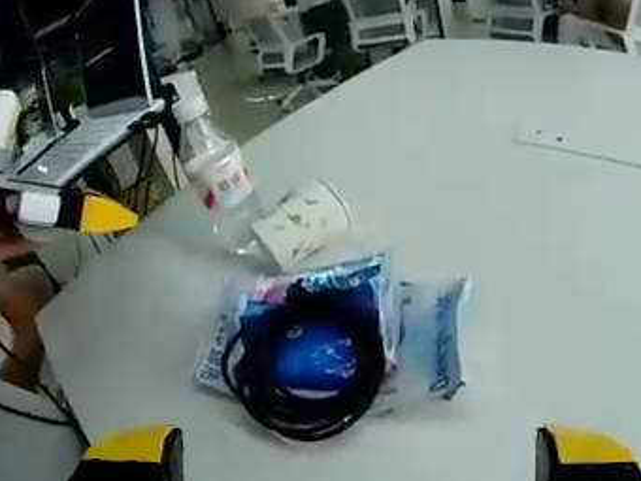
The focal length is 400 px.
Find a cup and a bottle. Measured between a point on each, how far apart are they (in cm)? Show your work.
Cup: at (312, 217), depth ≈ 35.8 cm
Bottle: at (210, 153), depth ≈ 34.8 cm
Difference across the image ≈ 11.4 cm
Depth difference = 35.8 − 34.8 = 1.0 cm
Straight-line distance = √(difference across the image² + depth difference²) = √(11.4² + 1.0²) = 11.4 cm
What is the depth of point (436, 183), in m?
0.436
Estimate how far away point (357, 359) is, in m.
0.263
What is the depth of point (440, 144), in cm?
50.7
